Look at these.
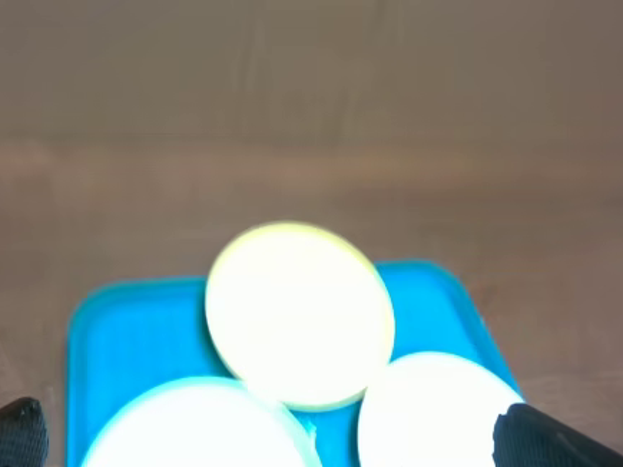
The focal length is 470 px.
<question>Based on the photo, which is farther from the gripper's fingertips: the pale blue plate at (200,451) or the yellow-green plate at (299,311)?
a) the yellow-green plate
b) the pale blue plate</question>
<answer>a</answer>
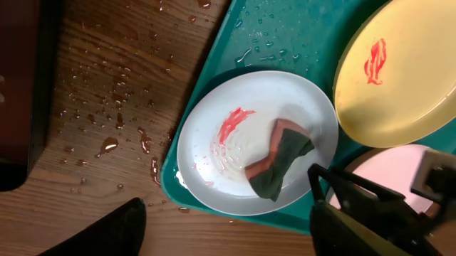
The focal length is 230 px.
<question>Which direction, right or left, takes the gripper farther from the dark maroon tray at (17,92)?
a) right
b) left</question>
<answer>a</answer>
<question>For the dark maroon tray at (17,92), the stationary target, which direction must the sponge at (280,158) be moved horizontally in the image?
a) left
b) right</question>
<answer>a</answer>
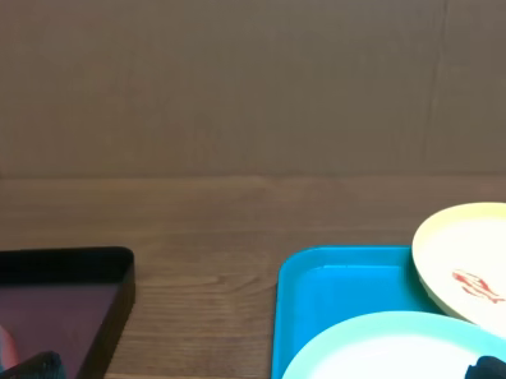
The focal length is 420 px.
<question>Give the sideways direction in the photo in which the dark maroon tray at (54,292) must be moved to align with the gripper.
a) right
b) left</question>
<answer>a</answer>
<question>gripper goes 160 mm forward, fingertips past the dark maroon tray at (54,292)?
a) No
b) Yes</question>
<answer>a</answer>
